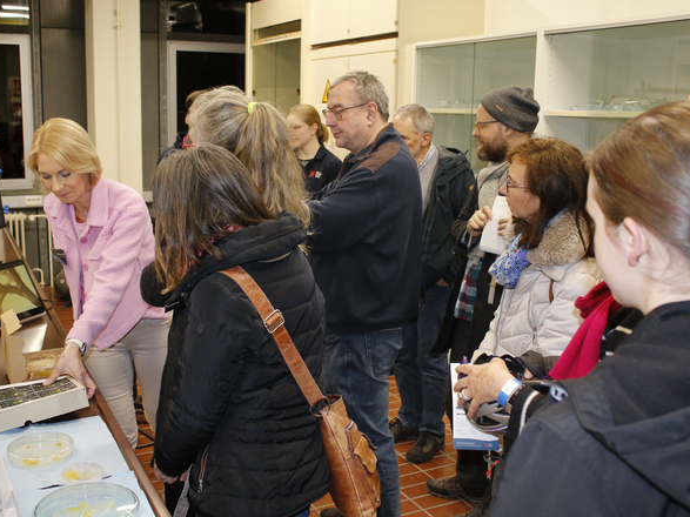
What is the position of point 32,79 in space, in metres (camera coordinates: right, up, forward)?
(-3.15, 1.81, 6.41)

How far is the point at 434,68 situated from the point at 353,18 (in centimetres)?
92

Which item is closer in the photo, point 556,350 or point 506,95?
point 556,350

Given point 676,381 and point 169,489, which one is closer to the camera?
point 676,381

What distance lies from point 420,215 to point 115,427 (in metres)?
1.24

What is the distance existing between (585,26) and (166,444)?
3.09 m

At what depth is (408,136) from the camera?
3.48m

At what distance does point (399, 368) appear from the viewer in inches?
131

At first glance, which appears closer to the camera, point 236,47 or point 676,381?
point 676,381

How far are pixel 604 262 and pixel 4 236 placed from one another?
4337mm

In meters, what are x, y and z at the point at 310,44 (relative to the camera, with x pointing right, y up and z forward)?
(-0.30, 1.88, 5.65)

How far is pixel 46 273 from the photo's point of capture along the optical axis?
6.47 metres

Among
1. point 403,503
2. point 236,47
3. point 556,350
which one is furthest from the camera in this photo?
point 236,47

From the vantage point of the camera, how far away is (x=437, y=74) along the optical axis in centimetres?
458

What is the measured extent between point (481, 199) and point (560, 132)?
3.95 ft

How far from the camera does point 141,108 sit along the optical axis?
6.89m

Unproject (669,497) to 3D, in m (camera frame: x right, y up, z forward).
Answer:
(0.36, -0.27, 0.74)

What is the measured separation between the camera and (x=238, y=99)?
75.4 inches

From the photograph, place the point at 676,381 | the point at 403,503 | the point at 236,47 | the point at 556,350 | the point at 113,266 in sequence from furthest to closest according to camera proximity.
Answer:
the point at 236,47 > the point at 403,503 > the point at 113,266 > the point at 556,350 > the point at 676,381

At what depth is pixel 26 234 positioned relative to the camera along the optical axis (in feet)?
21.2

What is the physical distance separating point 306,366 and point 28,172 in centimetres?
625

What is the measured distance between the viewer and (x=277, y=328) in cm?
137

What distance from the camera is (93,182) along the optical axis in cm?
214
